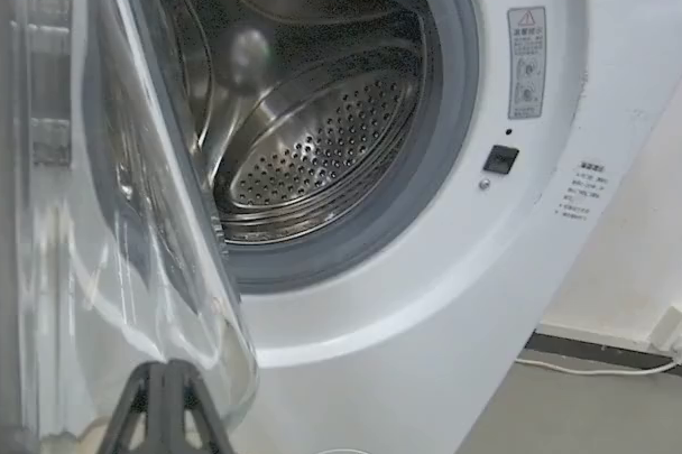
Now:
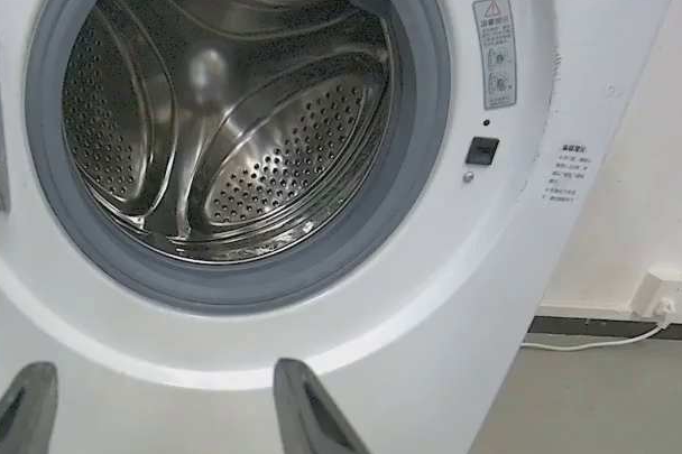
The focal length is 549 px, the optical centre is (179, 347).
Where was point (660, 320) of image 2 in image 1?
[676, 355]
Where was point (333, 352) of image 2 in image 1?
[329, 343]
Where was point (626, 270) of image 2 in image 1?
[648, 301]
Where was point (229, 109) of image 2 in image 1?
[265, 91]
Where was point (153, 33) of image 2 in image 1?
[198, 7]
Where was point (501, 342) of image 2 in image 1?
[496, 353]
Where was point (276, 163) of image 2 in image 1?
[307, 151]
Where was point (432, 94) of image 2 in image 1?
[457, 98]
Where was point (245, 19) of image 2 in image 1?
[290, 3]
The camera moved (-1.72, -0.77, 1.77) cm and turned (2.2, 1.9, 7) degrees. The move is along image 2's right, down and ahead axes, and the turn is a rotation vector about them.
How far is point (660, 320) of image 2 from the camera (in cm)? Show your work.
Match in image 1: (676, 355)
Lens distortion: too large to triangulate
Depth ≈ 110.5 cm
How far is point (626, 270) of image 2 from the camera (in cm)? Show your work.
Match in image 1: (648, 301)
Lens distortion: too large to triangulate
Depth ≈ 108.7 cm
